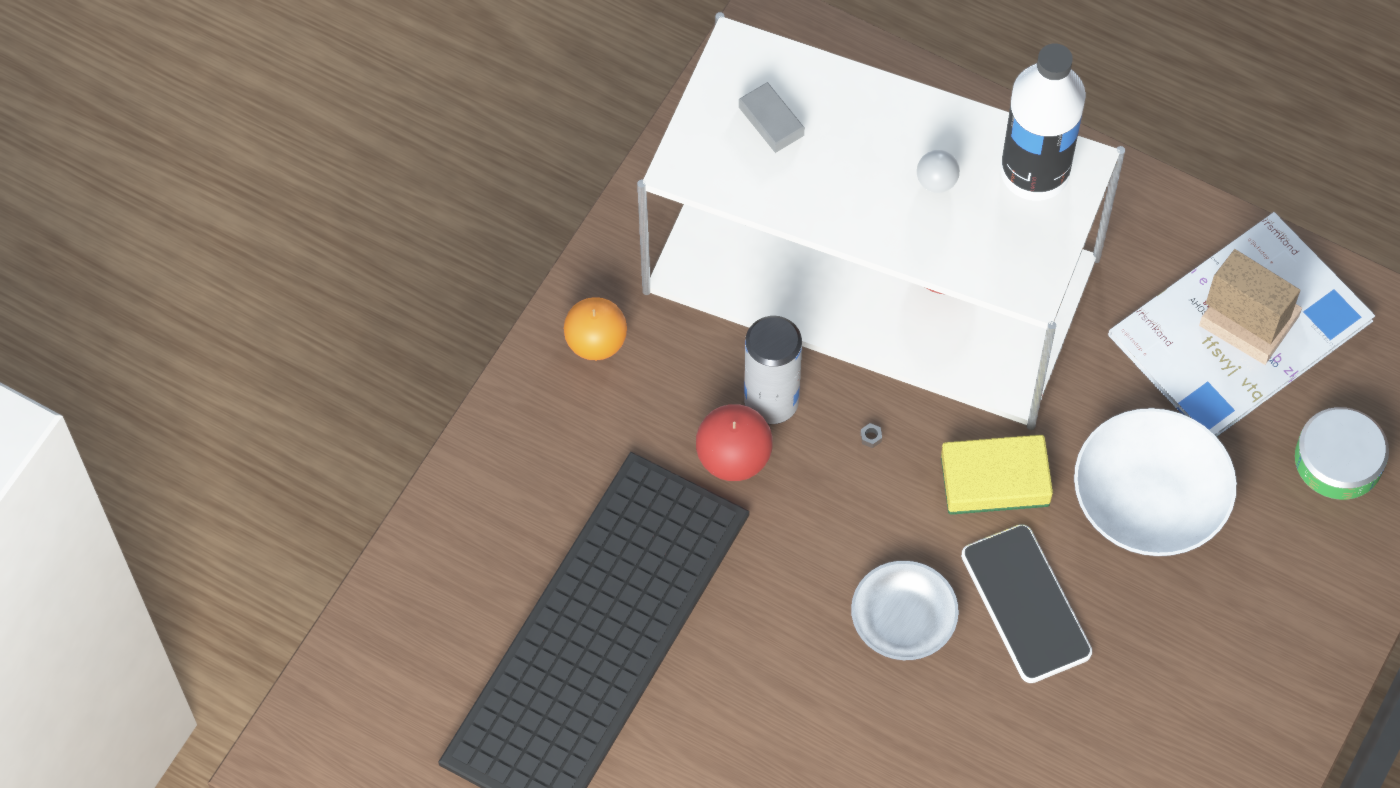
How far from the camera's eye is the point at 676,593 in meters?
2.948

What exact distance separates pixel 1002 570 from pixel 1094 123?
1359 millimetres

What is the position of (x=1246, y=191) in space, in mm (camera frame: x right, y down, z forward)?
(720, -267, 4148)

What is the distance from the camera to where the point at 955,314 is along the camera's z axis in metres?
3.082

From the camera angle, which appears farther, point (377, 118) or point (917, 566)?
point (377, 118)

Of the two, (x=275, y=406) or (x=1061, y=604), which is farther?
(x=275, y=406)

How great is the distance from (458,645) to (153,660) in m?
0.757

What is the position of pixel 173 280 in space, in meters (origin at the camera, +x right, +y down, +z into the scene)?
(-0.686, -0.148, 4.099)

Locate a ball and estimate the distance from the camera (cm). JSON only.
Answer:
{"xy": [938, 171], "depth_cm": 287.5}

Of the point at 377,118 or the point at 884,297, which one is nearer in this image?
the point at 884,297

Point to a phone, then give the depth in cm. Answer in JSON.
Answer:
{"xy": [1026, 603], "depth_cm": 295.1}

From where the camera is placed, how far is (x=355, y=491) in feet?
13.012

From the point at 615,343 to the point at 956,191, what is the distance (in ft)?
1.218

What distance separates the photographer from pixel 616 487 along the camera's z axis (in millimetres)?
2999

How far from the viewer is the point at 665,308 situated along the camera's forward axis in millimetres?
3099

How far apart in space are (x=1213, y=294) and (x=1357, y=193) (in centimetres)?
118.1

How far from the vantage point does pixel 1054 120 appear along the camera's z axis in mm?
2779

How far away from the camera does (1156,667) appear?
293.1 cm

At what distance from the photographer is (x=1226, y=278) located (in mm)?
3005
